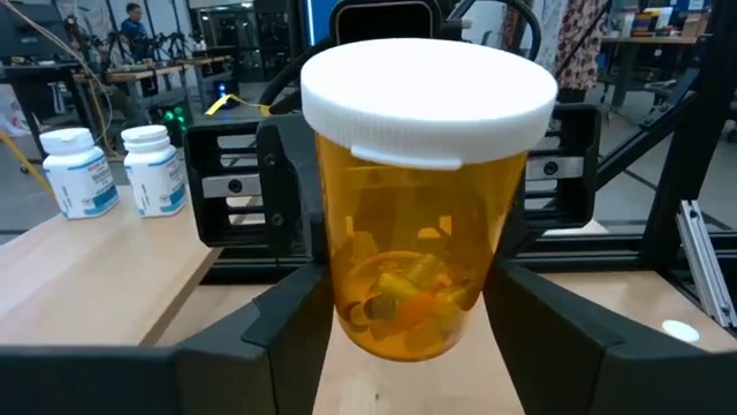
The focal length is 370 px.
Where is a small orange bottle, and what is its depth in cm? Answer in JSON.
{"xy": [428, 110], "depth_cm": 5.6}
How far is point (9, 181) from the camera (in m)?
3.34
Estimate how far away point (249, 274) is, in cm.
51.6
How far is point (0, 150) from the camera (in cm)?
374.8
